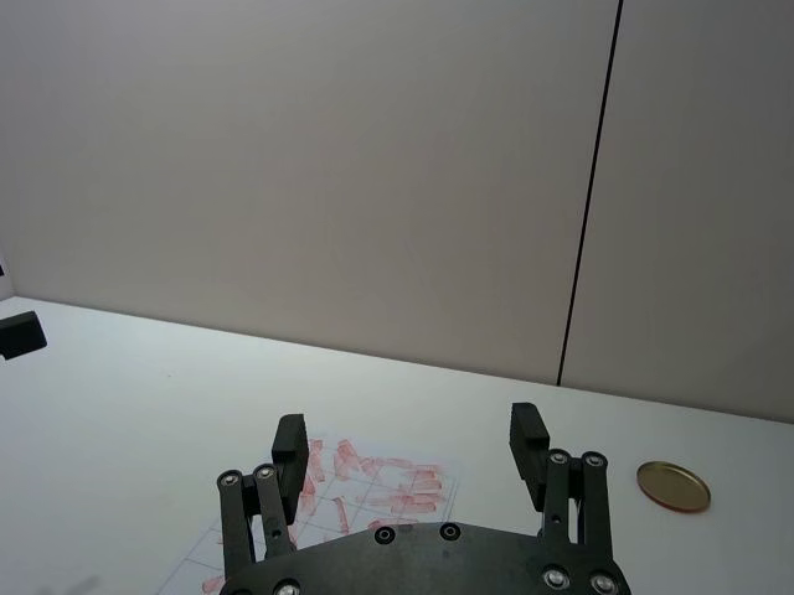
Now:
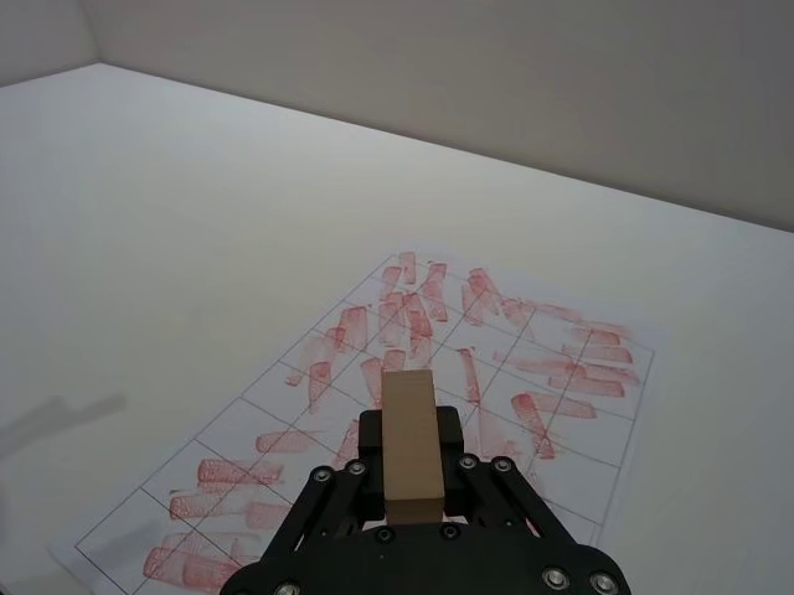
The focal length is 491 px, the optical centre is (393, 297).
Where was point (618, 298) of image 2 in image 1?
[434, 446]
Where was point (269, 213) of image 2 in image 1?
[190, 418]
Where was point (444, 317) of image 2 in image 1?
[322, 478]
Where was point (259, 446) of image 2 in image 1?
[205, 589]
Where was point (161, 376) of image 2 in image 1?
[125, 555]
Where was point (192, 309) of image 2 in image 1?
[141, 502]
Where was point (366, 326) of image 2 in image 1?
hidden
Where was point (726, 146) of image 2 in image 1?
[491, 336]
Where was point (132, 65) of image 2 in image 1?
[50, 296]
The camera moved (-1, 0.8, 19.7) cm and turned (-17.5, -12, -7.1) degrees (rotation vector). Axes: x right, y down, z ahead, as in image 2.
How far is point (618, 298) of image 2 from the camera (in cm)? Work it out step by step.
In image 1: (434, 446)
Lens distortion: small
With the camera's turn undone = (434, 446) rotated by (17.5, 12, 7.1) degrees = (527, 304)
Parallax in x = 527 - 618 = -91 px
Pixels from centre = 527 - 393 = 134 px
Depth = (focal length * move right - pixels from centre * move ahead) / parallax = (491 * (-1) - 134 * 19.7) / (-91) = (-491 - 2639.8) / (-91) = -3130.8 / (-91) = 34.4 cm
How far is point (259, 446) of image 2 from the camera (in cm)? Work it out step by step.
In image 1: (205, 589)
Lens distortion: small
With the camera's turn undone = (205, 589) rotated by (17.5, 12, 7.1) degrees = (310, 388)
Parallax in y = 388 - 446 = -58 px
Pixels from centre = 388 - 297 = 91 px
Depth = (focal length * move down - pixels from centre * move ahead) / parallax = (491 * 0.8 - 91 * 19.7) / (-58) = (392.8 - 1792.7) / (-58) = -1399.9 / (-58) = 24.1 cm
